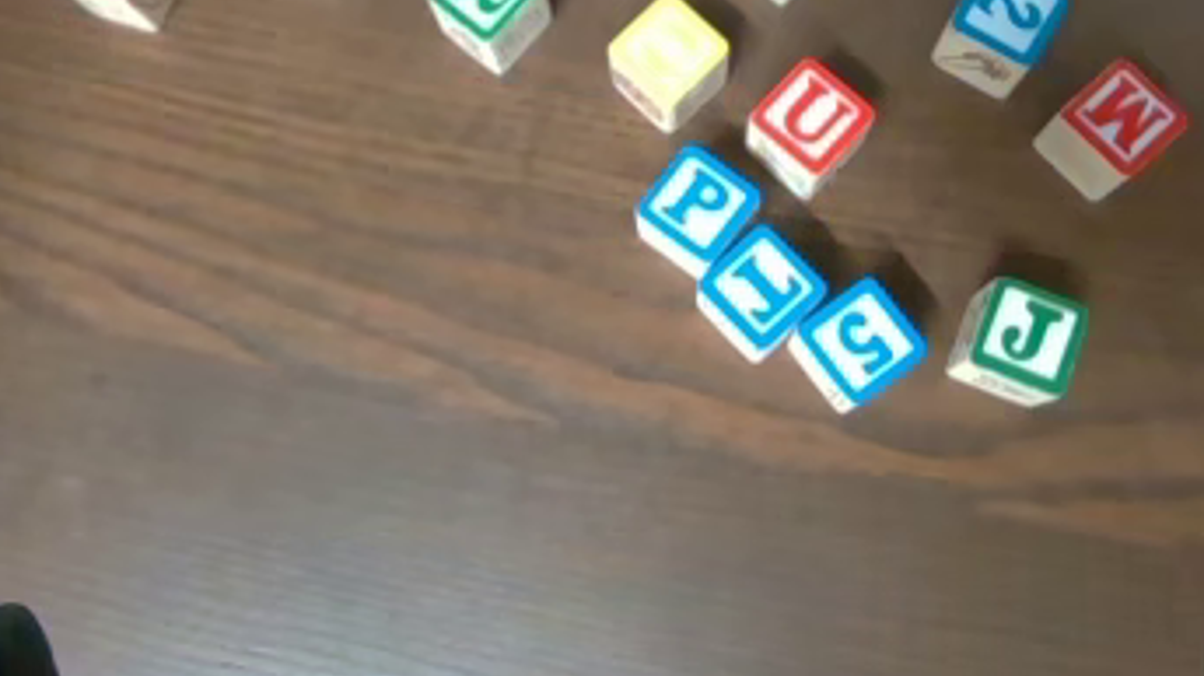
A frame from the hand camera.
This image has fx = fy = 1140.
For a 20 mm opening, is the green cube at (1020, 338) narrow enough? Return a boolean. -> False
From where this photo was taken, how far away is the green cube at (1020, 338), in millimeters? -> 348 mm
